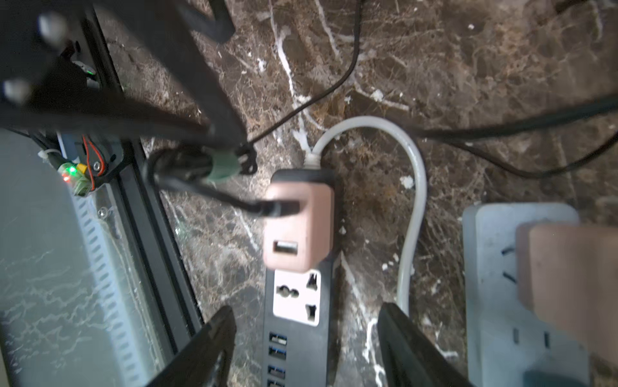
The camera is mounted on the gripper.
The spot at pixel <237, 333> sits 19.9 centimetres from the camera.
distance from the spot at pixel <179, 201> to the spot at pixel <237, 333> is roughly 13.3 centimetres
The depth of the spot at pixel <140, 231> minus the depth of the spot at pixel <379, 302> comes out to 7.6 centimetres.
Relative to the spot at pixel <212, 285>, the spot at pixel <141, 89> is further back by 3.4 centimetres.
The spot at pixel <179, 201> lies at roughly 22.3 centimetres from the camera.
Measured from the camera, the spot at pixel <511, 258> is 11.6 centimetres away.
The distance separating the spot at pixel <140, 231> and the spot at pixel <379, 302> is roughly 25.1 centimetres.
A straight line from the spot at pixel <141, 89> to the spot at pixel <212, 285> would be 21.6 centimetres long.
